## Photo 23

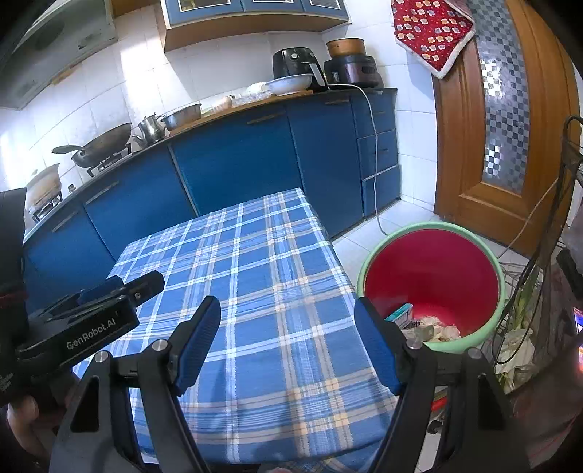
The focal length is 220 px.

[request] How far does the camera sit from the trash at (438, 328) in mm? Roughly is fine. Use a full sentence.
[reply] From the lens, the trash at (438, 328) is about 365 mm away.
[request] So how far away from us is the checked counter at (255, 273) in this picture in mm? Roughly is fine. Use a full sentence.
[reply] From the viewpoint of this photo, the checked counter at (255, 273) is 345 mm away.
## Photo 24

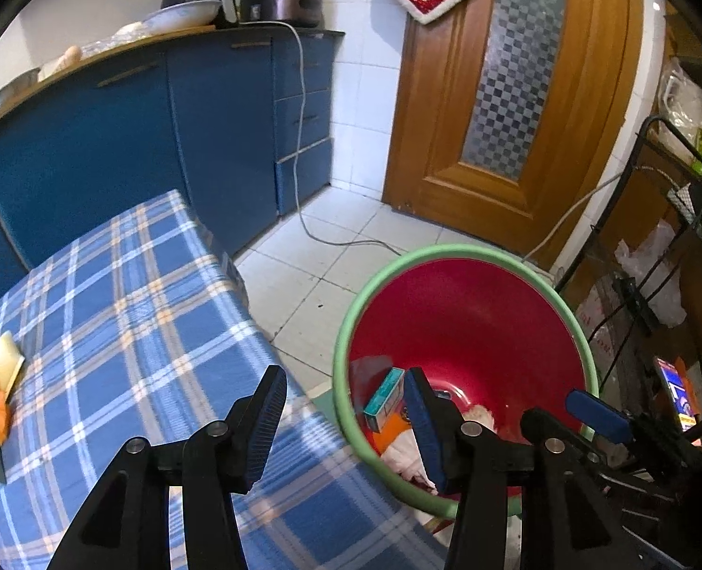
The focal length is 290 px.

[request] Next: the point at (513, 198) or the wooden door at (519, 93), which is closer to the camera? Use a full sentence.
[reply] Checking the point at (513, 198) against the wooden door at (519, 93), the one with less depth is the wooden door at (519, 93).
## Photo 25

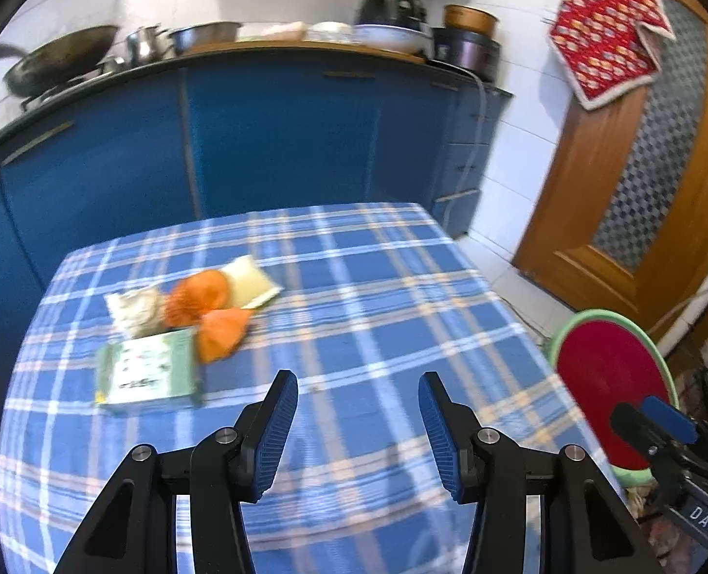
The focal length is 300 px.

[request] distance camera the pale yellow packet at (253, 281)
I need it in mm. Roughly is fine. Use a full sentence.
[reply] From where the picture was taken, the pale yellow packet at (253, 281) is about 258 mm away.
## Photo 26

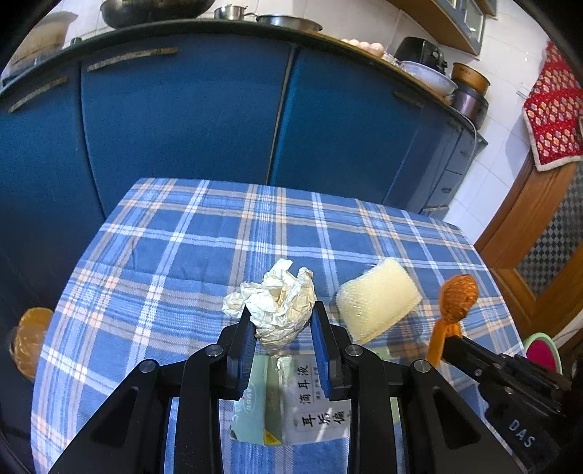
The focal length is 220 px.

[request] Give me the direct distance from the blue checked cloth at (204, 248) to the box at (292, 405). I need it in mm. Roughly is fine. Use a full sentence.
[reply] Taking depth into account, the blue checked cloth at (204, 248) and the box at (292, 405) are 154 mm apart.
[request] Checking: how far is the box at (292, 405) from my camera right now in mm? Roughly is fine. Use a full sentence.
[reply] The box at (292, 405) has a depth from the camera of 102 mm.
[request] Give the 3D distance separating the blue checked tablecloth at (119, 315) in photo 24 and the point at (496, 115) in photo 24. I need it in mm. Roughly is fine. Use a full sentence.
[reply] In the real scene, the blue checked tablecloth at (119, 315) in photo 24 and the point at (496, 115) in photo 24 are separated by 1165 mm, point to point.
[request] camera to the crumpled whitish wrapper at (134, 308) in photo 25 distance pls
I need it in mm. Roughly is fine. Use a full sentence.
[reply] The distance between the lens and the crumpled whitish wrapper at (134, 308) in photo 25 is 186 mm.
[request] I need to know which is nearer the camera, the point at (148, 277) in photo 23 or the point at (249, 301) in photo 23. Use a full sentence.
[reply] Looking at the point at (148, 277) in photo 23 and the point at (249, 301) in photo 23, the camera sits closer to the point at (148, 277) in photo 23.
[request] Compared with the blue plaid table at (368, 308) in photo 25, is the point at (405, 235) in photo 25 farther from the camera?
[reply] Yes.
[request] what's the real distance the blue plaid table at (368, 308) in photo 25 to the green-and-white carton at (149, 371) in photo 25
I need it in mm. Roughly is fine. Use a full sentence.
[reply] From the blue plaid table at (368, 308) in photo 25 to the green-and-white carton at (149, 371) in photo 25 it is 194 mm.
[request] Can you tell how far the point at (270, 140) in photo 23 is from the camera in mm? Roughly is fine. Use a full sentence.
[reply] The camera is separated from the point at (270, 140) in photo 23 by 810 mm.
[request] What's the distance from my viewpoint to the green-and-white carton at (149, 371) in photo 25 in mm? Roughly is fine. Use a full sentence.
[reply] The range from the camera to the green-and-white carton at (149, 371) in photo 25 is 173 mm.
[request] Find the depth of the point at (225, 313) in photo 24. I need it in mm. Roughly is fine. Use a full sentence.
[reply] Measured from the camera, the point at (225, 313) in photo 24 is 195 mm away.
